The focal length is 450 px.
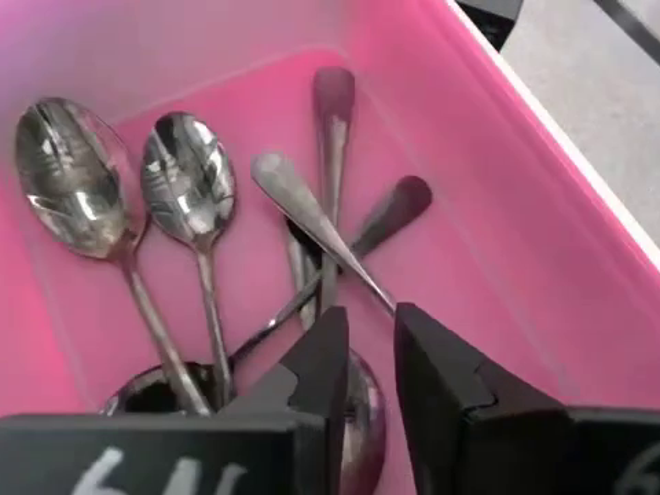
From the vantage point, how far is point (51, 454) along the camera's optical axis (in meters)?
0.034

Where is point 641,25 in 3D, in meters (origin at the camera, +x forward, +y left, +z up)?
(1.368, -0.952, 0.680)

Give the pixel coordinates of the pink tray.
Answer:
(645,297)

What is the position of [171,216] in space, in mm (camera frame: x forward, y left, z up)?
(180, 65, 13)

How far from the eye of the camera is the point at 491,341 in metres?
0.184

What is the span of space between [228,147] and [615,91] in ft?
4.677

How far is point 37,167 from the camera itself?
171 mm

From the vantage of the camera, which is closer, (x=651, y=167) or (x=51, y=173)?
(x=51, y=173)

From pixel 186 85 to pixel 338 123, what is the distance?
0.076 m

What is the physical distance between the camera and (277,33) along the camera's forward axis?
8.40 inches

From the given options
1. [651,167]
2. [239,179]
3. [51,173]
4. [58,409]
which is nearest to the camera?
[58,409]

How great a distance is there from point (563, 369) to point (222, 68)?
20.3cm

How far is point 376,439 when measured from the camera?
0.158 metres

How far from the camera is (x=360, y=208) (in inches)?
7.95

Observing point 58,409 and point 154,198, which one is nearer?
point 58,409

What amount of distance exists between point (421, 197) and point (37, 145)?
15.9 centimetres

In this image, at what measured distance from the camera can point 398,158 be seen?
0.212m

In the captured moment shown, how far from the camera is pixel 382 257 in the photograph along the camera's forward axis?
19.5cm

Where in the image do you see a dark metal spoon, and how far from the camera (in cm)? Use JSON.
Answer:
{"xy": [314, 219], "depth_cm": 18.3}
